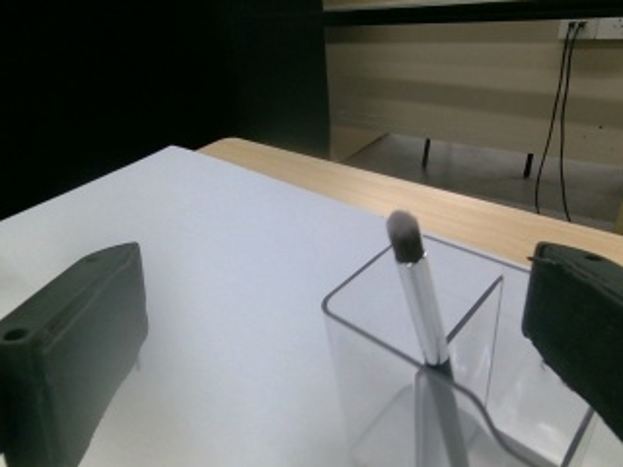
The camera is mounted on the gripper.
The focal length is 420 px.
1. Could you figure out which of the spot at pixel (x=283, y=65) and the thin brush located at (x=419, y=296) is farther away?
The spot at pixel (x=283, y=65)
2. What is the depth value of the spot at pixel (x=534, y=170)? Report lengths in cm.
177.0 cm
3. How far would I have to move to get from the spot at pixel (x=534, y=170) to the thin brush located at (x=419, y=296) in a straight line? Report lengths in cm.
190.3 cm
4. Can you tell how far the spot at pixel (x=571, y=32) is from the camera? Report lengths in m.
1.160 m
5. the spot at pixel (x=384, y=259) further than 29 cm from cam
No
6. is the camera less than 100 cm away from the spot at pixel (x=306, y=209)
Yes
